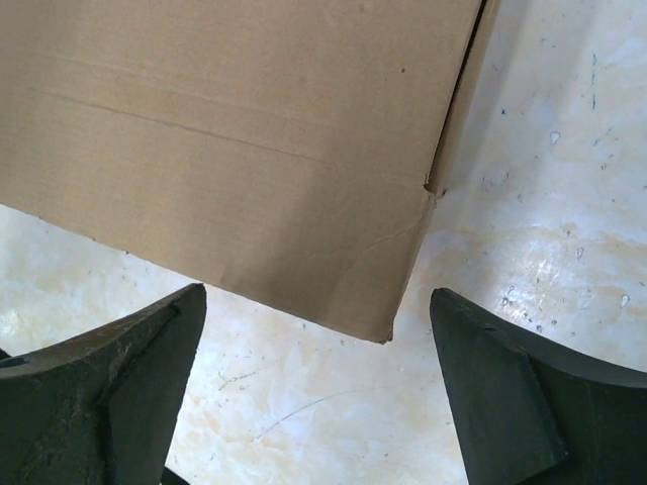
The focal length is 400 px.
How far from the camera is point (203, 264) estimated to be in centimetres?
16.2

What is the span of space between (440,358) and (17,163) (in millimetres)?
208

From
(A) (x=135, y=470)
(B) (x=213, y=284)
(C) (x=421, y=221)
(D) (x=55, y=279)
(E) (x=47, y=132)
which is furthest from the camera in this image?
(D) (x=55, y=279)

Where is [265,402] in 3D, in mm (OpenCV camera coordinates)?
(-37, 101, 254)

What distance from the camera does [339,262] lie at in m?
0.14

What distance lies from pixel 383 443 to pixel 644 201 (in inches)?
7.27

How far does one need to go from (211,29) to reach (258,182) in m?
0.07

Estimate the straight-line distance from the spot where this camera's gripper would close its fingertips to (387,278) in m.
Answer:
0.03

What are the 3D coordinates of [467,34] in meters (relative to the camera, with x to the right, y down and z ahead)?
(0.048, -0.070, 0.130)

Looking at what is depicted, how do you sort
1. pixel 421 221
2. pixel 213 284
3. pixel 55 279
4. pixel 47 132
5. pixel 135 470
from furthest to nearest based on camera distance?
pixel 55 279 > pixel 47 132 > pixel 213 284 > pixel 421 221 > pixel 135 470

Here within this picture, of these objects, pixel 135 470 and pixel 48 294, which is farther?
pixel 48 294

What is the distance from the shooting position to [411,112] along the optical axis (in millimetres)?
135

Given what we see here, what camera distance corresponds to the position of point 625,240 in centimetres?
18.3

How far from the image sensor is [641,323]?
0.609ft

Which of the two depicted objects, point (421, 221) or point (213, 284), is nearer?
point (421, 221)

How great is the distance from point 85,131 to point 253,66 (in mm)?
85

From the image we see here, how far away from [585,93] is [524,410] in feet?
0.54

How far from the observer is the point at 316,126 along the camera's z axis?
0.15m

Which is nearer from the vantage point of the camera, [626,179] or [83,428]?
[83,428]

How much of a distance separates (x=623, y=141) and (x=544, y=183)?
36 millimetres

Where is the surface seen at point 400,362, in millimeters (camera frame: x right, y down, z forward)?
(44, 66, 224)

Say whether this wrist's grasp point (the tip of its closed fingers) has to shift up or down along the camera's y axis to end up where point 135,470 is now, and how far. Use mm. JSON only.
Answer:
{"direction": "down", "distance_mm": 34}

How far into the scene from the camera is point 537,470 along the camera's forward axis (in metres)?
0.08

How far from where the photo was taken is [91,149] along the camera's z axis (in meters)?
0.17

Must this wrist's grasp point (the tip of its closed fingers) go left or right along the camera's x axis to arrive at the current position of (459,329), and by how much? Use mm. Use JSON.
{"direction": "right", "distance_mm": 45}

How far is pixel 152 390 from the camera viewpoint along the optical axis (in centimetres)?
10.3

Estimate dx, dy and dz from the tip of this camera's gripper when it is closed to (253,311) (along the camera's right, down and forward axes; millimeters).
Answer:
(-40, 21, 100)
